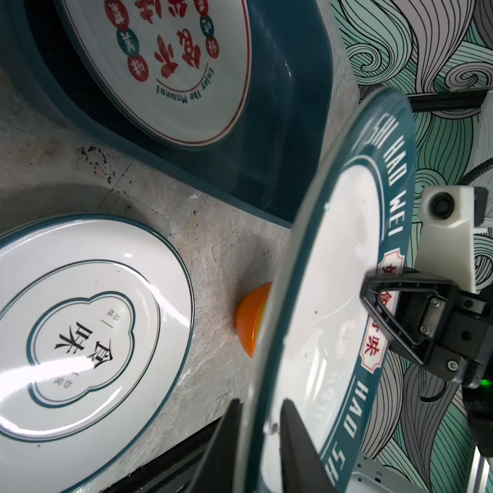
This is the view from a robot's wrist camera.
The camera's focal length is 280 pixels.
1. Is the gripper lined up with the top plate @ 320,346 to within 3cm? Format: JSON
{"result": false}
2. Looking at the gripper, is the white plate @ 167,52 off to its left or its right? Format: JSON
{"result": "left"}
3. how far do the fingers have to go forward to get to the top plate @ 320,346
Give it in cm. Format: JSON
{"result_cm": 5.2}
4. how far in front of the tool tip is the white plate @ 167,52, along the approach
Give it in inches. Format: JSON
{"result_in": 8.9}
